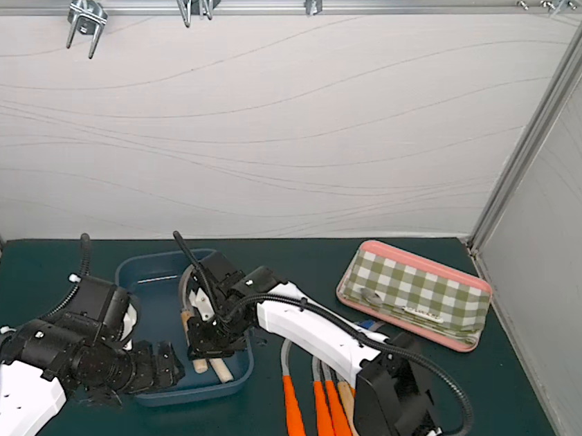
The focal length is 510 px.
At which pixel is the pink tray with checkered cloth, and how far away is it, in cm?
(437, 302), 112.0 cm
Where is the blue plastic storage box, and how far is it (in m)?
(151, 278), 1.135 m
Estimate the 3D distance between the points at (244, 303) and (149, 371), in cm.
15.9
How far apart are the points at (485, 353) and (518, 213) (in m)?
0.336
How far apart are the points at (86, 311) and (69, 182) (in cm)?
63.5
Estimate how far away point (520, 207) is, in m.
1.123
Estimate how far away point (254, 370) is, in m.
0.931
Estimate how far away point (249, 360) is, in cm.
94.6
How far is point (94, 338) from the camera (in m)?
0.581
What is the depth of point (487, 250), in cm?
125.4
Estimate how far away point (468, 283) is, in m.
1.161
